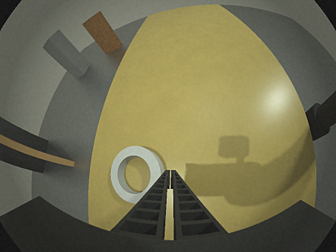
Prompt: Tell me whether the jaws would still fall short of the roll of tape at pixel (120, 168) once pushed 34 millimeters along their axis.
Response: Yes.

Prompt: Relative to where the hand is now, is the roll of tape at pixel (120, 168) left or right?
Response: Left.

